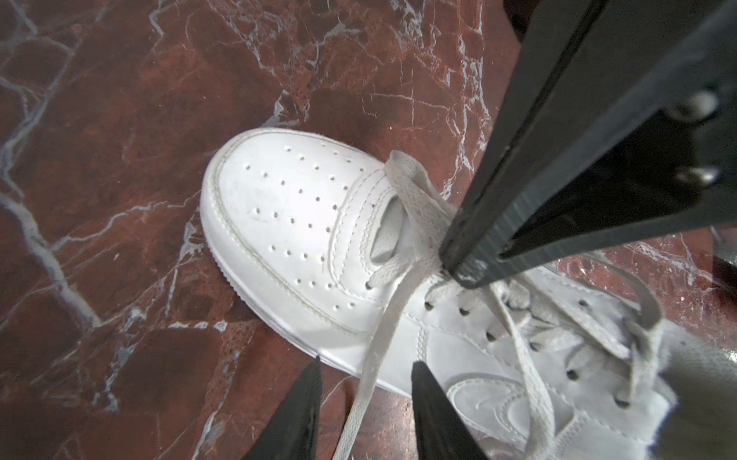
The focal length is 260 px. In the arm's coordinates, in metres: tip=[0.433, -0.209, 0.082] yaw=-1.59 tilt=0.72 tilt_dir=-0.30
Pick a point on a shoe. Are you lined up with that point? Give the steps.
Shoe: pixel (326, 225)
Where the gripper would land if lowered straight down: (349, 358)
Error right in the image ≈ -0.015 m
Error up in the image ≈ 0.054 m
Image right, in the arm's axes = (cos(yaw), sin(yaw)) = (cos(-1.59), sin(-1.59)) = (-0.019, -1.000)
Image up, in the arm's axes = (-sin(yaw), cos(yaw)) = (1.000, -0.019)
Move = error right × image right + error up × image up = -0.015 × (-0.019, -1.000) + 0.054 × (1.000, -0.019) = (0.054, 0.014) m
Target = tip + move = (0.433, -0.209) + (0.054, 0.014) = (0.487, -0.195) m
Distance to move = √(0.054² + 0.014²) = 0.056 m
Lined up (within 0.02 m)? 0.056 ≥ 0.02, so no
